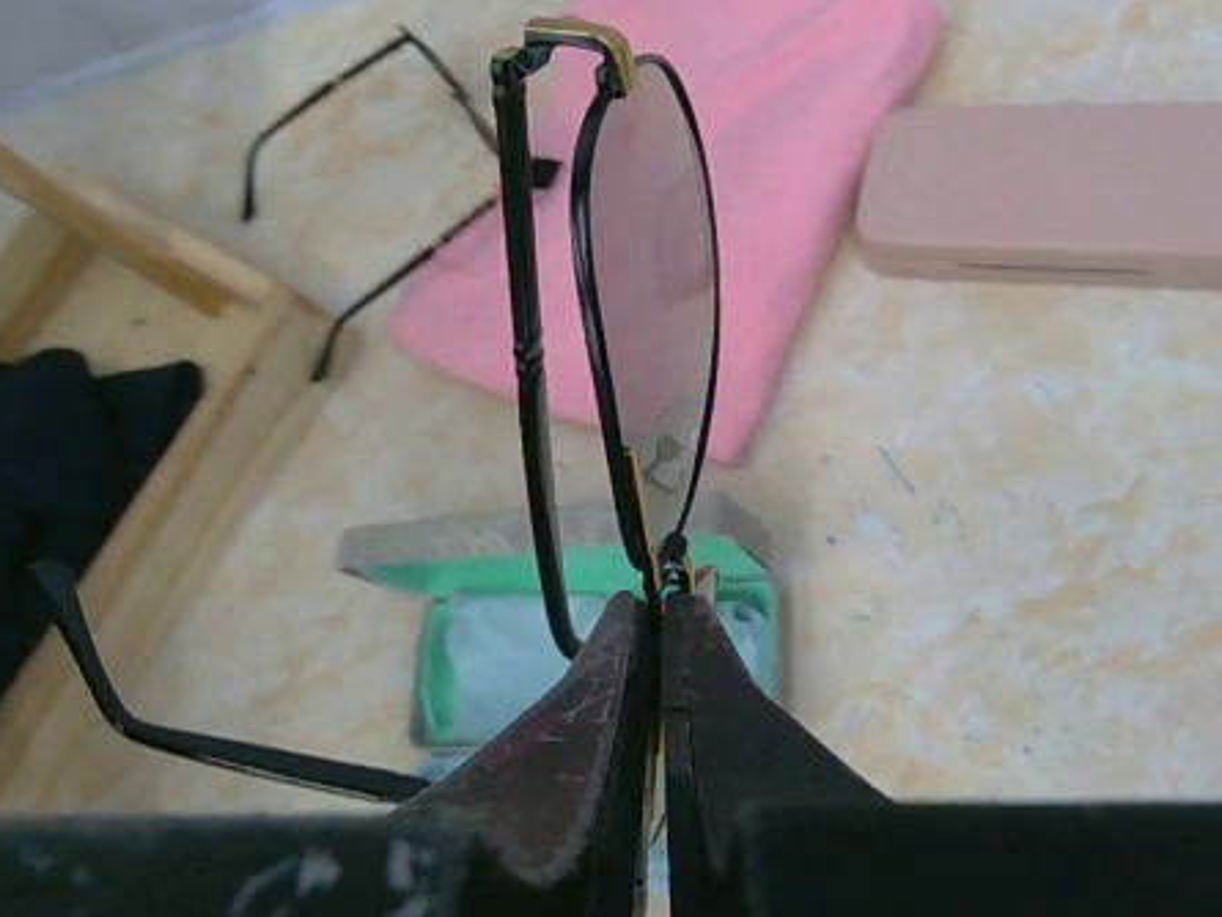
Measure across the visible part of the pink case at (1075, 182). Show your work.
Actual size ≈ 7.4 cm
Endpoints: (1075, 105), (1075, 284)
Apparent size = 284 − 105 = 179 px
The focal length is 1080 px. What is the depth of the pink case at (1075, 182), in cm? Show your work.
Distance from the camera = focal length × actual size ÷ apparent size = 1080 × 7.4 ÷ 179 = 44.6 cm
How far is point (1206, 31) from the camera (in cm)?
46.0
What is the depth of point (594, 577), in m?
0.43
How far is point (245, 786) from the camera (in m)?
0.49
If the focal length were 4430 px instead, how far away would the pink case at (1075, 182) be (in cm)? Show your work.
Distance from the camera = focal length × actual size ÷ apparent size = 4430 × 7.4 ÷ 179 = 183.1 cm
